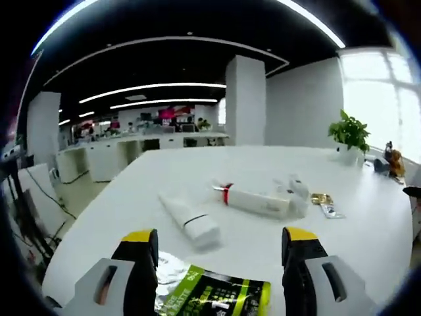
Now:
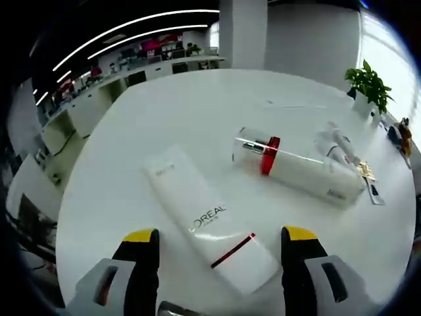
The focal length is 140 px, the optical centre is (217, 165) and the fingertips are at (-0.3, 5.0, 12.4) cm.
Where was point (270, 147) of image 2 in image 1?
[227, 186]
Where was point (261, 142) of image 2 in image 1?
[223, 187]
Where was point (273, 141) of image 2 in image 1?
[229, 185]
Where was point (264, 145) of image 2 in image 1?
[223, 188]
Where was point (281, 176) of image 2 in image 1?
[235, 204]
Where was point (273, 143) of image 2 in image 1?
[230, 185]
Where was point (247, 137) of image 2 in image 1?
[215, 185]
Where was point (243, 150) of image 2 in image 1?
[213, 192]
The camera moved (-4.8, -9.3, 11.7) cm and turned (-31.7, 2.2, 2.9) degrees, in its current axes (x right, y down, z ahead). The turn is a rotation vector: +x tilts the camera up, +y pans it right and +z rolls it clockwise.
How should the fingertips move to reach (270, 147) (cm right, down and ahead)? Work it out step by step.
Same point in image 1: (227, 186)
Lens distortion: small
With the camera's turn undone = (227, 186) rotated by (31.7, -2.2, -2.9) degrees = (221, 105)
Shift in x = 221 - 270 = -49 px
Pixels from centre = 221 - 217 = 4 px
Depth = (focal length × move right - pixels from centre × move ahead) / shift = (140 × (-4.8) - 4 × 11.7) / (-49) = (-672 - 46.8) / (-49) = -718.8 / (-49) = 14.7 cm
Right of the camera ≈ 5.9 cm
Down from the camera ≈ -2.1 cm
From the fingertips = (right, down, depth) - fingertips = (5.9, -2.1, 14.7) - (-0.3, 5.0, 12.4) = (6.2, -7.1, 2.3) cm
Between the fingers? no
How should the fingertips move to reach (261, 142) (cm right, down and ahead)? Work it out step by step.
Same point in image 1: (223, 187)
Lens distortion: small
With the camera's turn undone = (223, 187) rotated by (31.7, -2.2, -2.9) degrees = (217, 106)
Shift in x = 217 - 261 = -44 px
Pixels from centre = 217 - 217 = 0 px
Depth = (focal length × move right - pixels from centre × move ahead) / shift = (140 × (-4.8) - 0 × 11.7) / (-44) = (-672 - 0) / (-44) = -672 / (-44) = 15.3 cm
Right of the camera ≈ 5.1 cm
Down from the camera ≈ -2.7 cm
From the fingertips = (right, down, depth) - fingertips = (5.1, -2.7, 15.3) - (-0.3, 5.0, 12.4) = (5.4, -7.7, 2.9) cm
Between the fingers? no
